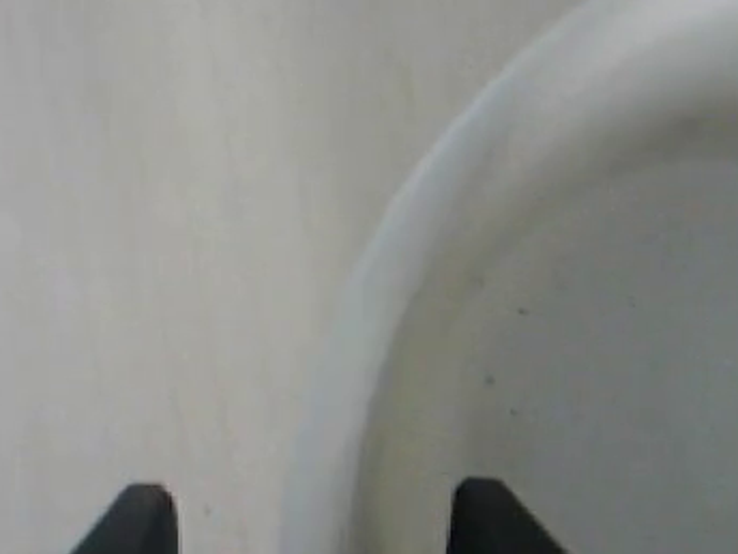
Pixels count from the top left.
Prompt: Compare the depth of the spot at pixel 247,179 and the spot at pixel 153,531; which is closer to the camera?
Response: The spot at pixel 153,531.

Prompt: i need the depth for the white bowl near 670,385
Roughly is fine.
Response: About 16 centimeters.

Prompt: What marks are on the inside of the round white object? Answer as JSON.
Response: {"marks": "small dark specks"}

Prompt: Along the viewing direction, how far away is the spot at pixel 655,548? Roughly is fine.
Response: About 16 centimeters.

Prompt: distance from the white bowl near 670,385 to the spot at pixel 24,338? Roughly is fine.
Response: About 9 centimeters.

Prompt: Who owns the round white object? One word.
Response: Unknown

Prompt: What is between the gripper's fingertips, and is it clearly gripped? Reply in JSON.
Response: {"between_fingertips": "rim of a round white object", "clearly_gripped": false}

